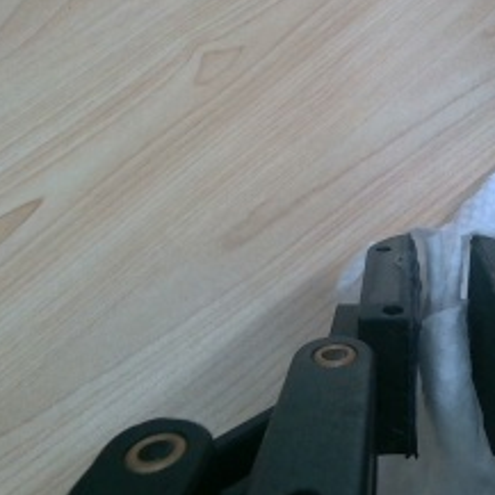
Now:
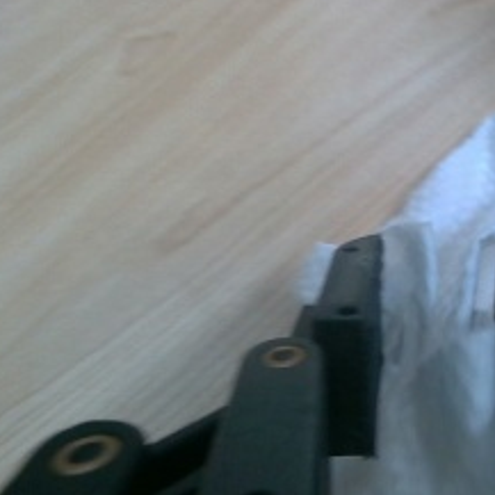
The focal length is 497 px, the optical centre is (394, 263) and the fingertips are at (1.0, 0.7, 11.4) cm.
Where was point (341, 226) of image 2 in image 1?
[394, 230]
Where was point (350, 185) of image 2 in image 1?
[403, 192]
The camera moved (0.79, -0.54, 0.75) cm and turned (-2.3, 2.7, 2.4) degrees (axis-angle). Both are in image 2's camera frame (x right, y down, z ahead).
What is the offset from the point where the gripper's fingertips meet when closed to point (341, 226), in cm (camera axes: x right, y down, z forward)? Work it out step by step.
Same point in image 1: (394, 230)
Lens distortion: small
Without the rotation = (394, 230) rotated by (2.3, -2.7, -2.4) degrees = (369, 210)
Disparity in x = 369 - 341 = 28 px
Pixels from centre = 369 - 394 = -25 px
Depth = (focal length * move right - pixels from centre * move ahead) / disparity = (497 * 0.79 - (-25) * 0.75) / 28 = (392.63 - (-18.75)) / 28 = 411.38 / 28 = 14.7 cm
Right of the camera = (x - centre x) * depth / focal length = (341 - 394) * 14.7 / 497 = -1.6 cm
Down from the camera = (y - centre y) * depth / focal length = (226 - 263) * 14.7 / 497 = -1.1 cm
Offset = (right, down, depth) - fingertips = (-1.6, -1.1, 14.7) - (1.0, 0.7, 11.4) = (-2.6, -1.8, 3.3) cm
Between the fingers? no
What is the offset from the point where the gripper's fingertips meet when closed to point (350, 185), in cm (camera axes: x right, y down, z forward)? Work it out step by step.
Same point in image 1: (403, 192)
Lens distortion: small
Without the rotation = (403, 192) rotated by (2.3, -2.7, -2.4) degrees = (376, 172)
Disparity in x = 376 - 350 = 26 px
Pixels from centre = 376 - 394 = -18 px
Depth = (focal length * move right - pixels from centre * move ahead) / disparity = (497 * 0.79 - (-18) * 0.75) / 26 = (392.63 - (-13.5)) / 26 = 406.13 / 26 = 15.6 cm
Right of the camera = (x - centre x) * depth / focal length = (350 - 394) * 15.6 / 497 = -1.4 cm
Down from the camera = (y - centre y) * depth / focal length = (185 - 263) * 15.6 / 497 = -2.4 cm
Offset = (right, down, depth) - fingertips = (-1.4, -2.4, 15.6) - (1.0, 0.7, 11.4) = (-2.4, -3.1, 4.2) cm
Between the fingers? no
